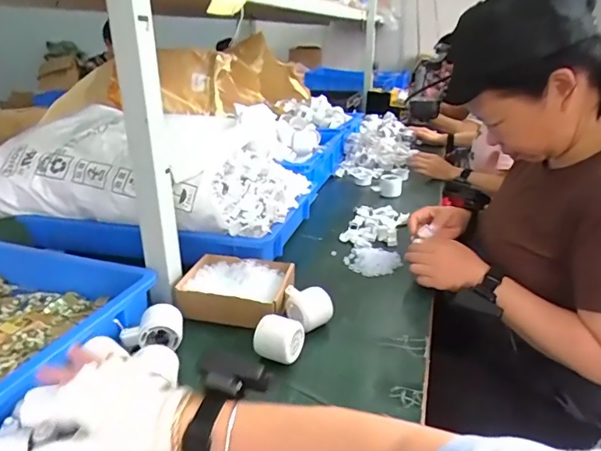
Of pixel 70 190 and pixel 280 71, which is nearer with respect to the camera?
pixel 70 190

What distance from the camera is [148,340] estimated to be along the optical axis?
2.094 feet

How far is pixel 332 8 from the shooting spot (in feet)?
7.095

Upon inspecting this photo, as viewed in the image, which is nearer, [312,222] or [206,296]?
[206,296]

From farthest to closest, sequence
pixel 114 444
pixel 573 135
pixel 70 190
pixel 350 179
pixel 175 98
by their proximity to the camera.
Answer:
pixel 350 179
pixel 175 98
pixel 70 190
pixel 573 135
pixel 114 444

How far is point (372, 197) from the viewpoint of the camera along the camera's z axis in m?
1.345

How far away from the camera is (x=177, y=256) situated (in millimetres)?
751

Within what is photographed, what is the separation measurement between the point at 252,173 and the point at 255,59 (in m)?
1.054

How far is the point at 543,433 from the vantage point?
2.553 ft

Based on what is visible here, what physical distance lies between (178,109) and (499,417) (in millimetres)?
1109

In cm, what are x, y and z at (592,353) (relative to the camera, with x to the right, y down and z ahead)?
(43.7, 19.2, 68.1)

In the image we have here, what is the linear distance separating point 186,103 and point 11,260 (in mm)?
692

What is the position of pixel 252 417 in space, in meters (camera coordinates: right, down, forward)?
(-0.043, 0.173, 0.408)

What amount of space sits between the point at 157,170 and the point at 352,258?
443 mm

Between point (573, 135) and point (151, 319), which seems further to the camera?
point (573, 135)

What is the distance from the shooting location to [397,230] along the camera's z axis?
1107mm

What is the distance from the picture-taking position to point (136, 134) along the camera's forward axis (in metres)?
0.665

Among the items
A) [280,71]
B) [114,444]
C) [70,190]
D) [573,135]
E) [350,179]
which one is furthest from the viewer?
[280,71]

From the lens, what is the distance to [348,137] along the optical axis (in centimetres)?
175.5

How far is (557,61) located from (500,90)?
0.097 meters

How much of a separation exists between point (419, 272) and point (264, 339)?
318 mm

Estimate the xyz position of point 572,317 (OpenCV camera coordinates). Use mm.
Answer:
(418, 142, 699)

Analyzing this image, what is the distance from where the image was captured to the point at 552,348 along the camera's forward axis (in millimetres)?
714
